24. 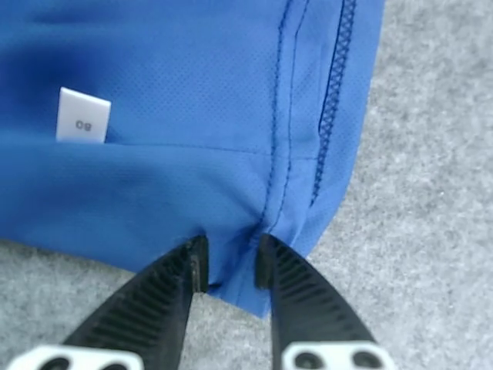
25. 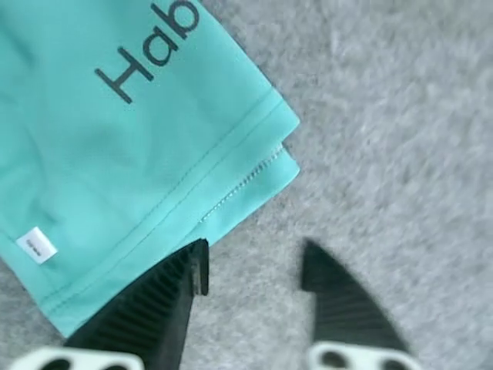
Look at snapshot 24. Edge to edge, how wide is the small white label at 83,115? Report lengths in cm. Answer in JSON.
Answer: {"value_cm": 1.6}
